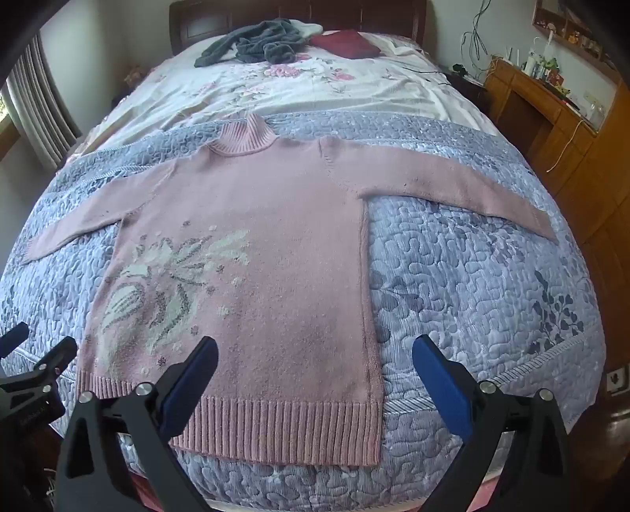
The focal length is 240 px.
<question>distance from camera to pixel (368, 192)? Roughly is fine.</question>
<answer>14 in</answer>
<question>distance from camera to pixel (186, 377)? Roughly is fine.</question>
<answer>3 in</answer>
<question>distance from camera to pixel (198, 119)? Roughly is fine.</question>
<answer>21 in</answer>
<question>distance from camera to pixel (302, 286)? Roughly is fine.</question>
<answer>12 in</answer>
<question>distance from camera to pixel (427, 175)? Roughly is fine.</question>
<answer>15 in</answer>
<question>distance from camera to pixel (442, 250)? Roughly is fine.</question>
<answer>13 in</answer>
